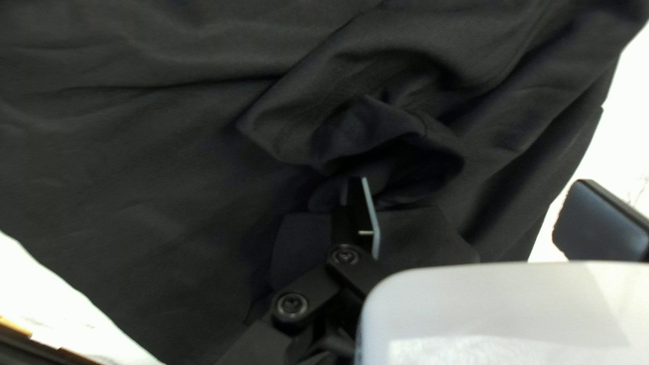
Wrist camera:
**Would you say the spot at [357, 141] or the spot at [144, 71] is farther from the camera?
A: the spot at [357, 141]
B: the spot at [144, 71]**
A: the spot at [357, 141]

**Does the spot at [536, 89] lie farther from the camera than the spot at [543, 143]?
A: No
B: Yes**
A: No

**how far away is the spot at [519, 82] from the camera in this shot
A: 17.8 cm
B: 11.6 cm
C: 5.0 cm
D: 7.6 cm**
A: 17.8 cm

**Say which is nearer to the lens: the spot at [402, 248] or the spot at [425, 26].
A: the spot at [425, 26]
B: the spot at [402, 248]**
A: the spot at [425, 26]

**Q: distance between the spot at [425, 26] and the spot at [402, 248]?
A: 11.7 cm
B: 6.2 cm**
A: 11.7 cm

**Straight-line distance, the spot at [543, 143] to the spot at [357, 141]?
A: 12.4 cm
B: 17.7 cm**
A: 12.4 cm

**dist the spot at [536, 89] to the spot at [519, 82]?
A: 2.2 cm
B: 1.0 cm**
B: 1.0 cm

